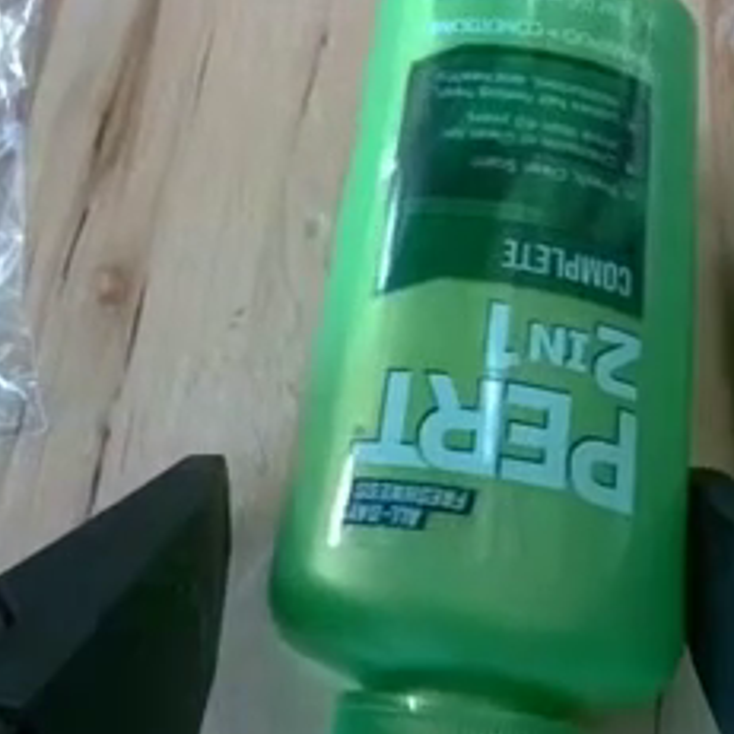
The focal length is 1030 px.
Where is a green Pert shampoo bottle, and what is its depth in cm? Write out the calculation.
Pixel: (487, 509)
Edge pixels: (304, 418), (688, 430)
Size in pixels = √((688 - 304)² + (430 - 418)²) = 384 px
Real size ≈ 3.7 cm
Distance from the camera = focal length · real size / size in pixels = 1030 · 3.7 / 384 = 9.9 cm
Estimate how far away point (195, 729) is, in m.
0.094
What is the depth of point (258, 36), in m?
0.135
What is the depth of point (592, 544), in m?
0.092
